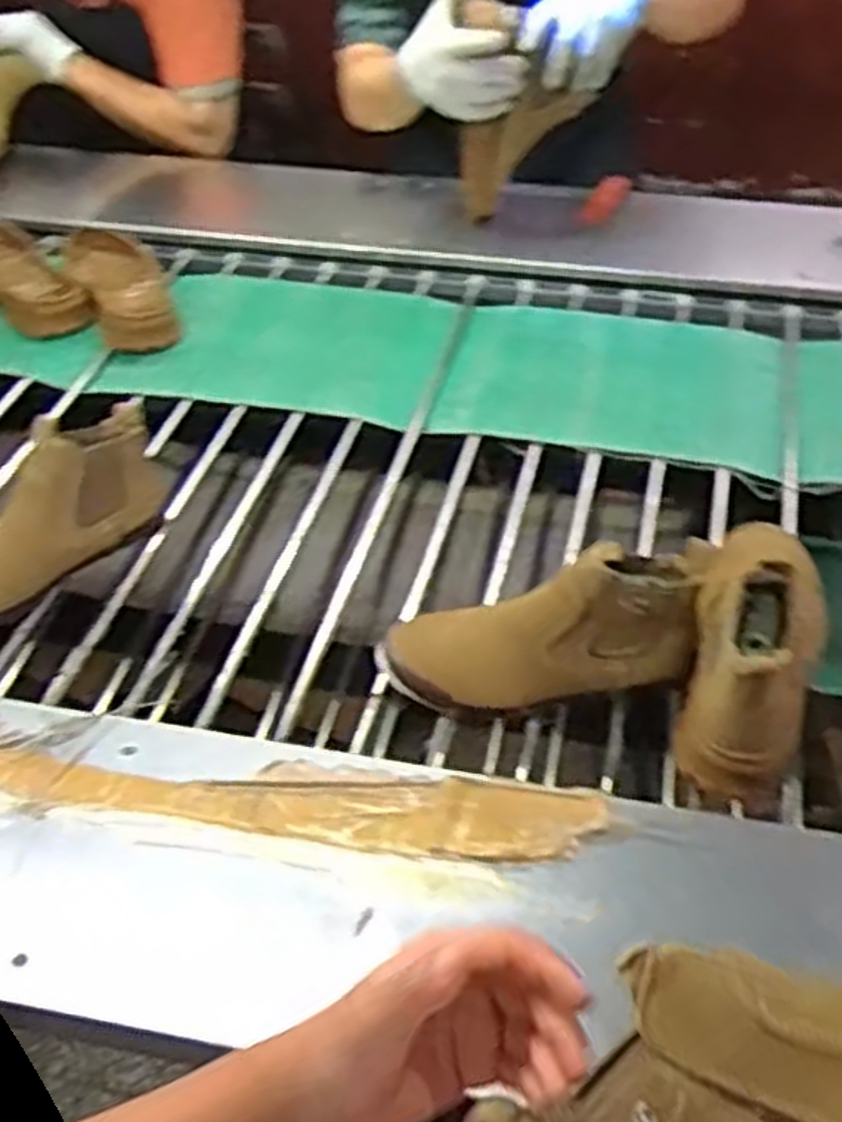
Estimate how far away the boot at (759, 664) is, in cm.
91.3
